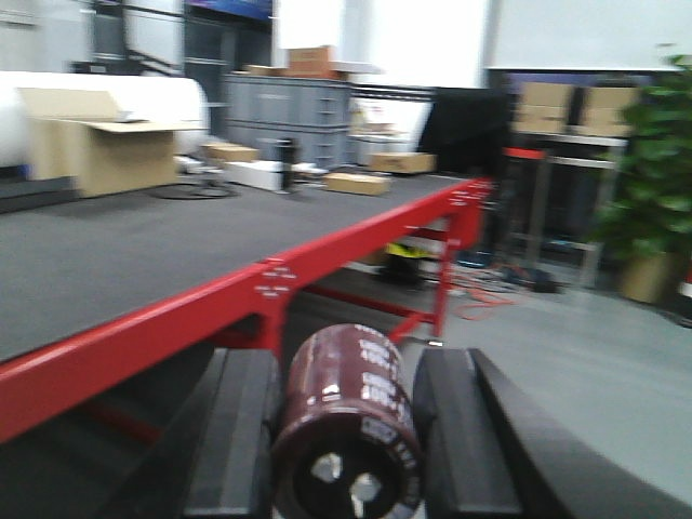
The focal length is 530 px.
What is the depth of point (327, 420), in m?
0.10
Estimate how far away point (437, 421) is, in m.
0.09
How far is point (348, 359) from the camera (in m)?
0.12
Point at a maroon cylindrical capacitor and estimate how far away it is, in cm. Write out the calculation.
Position in the image: (353, 400)
Opposite edges: (279, 421), (412, 421)
Apparent size = 412 − 279 = 133 px
Real size ≈ 2.5 cm
Depth = focal length × real size ÷ apparent size = 530 × 2.5 ÷ 133 = 10.0 cm
